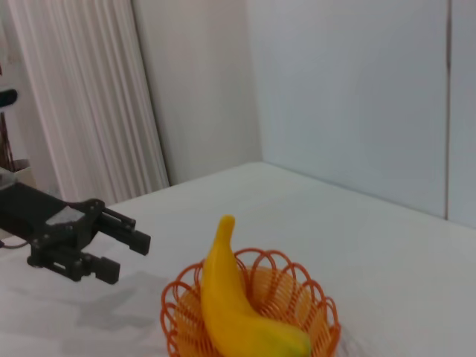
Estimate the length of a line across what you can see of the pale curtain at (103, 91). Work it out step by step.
True size ~ 30.2 cm
Opposite edges: (37, 106), (146, 83)
Apparent size = sqrt((146 - 37)**2 + (106 - 83)**2) = 111 px
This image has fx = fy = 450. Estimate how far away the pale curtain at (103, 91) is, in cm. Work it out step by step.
Distance = focal length * true size / apparent size = 450 * 30.2 / 111 = 122.4 cm
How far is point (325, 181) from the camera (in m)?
0.681
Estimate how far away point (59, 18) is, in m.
1.107
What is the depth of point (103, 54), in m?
1.196
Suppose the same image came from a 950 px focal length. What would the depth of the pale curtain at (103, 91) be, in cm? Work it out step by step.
Distance = focal length * true size / apparent size = 950 * 30.2 / 111 = 258.5 cm
